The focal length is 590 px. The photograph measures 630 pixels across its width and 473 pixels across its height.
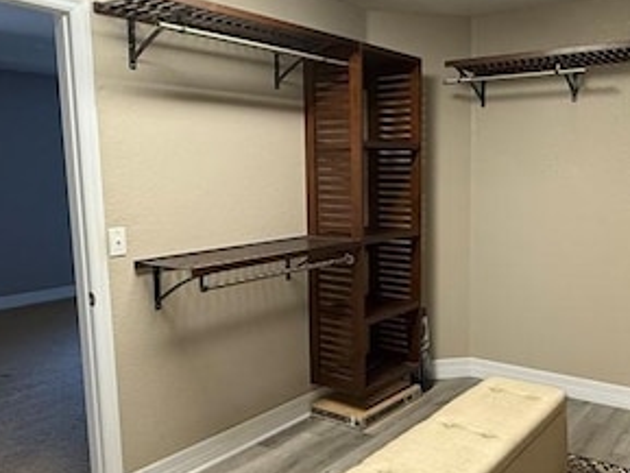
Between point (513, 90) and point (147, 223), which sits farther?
point (513, 90)

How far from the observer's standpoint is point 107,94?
2607 millimetres

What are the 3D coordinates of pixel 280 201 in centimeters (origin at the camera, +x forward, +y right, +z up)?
(336, -16, 19)

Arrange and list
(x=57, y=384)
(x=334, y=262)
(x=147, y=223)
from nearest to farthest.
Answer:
(x=147, y=223) < (x=334, y=262) < (x=57, y=384)

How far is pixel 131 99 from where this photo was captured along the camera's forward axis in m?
2.68

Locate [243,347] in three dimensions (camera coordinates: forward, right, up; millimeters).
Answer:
(3195, -345, -589)

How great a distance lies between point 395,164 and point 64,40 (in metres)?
1.92

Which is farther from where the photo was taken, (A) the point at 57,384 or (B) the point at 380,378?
(A) the point at 57,384

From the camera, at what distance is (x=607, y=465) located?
8.83ft

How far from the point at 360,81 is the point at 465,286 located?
65.5 inches

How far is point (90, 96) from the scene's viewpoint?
253 cm

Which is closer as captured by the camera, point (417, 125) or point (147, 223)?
point (147, 223)

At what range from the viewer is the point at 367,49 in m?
3.23

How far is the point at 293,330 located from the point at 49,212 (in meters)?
4.87

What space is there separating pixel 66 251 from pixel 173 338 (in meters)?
5.16

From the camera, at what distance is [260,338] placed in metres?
3.29

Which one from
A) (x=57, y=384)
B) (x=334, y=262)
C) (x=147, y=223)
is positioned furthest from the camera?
(x=57, y=384)

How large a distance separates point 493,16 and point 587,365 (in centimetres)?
236

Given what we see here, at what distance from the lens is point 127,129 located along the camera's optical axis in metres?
2.67

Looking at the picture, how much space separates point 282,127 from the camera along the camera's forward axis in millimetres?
3344

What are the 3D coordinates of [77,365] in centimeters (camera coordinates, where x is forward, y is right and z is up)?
(492, -177, -100)

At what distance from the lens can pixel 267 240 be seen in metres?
3.30

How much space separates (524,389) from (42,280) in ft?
20.8
